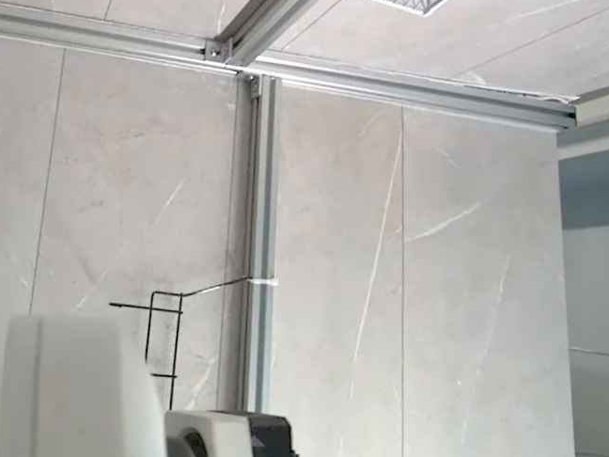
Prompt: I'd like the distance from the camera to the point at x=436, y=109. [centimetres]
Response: 103.4 centimetres

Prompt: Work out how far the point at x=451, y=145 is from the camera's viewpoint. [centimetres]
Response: 105.1 centimetres

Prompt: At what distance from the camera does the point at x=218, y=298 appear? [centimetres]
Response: 87.4 centimetres

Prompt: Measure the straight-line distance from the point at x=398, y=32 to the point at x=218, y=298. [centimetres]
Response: 39.2 centimetres

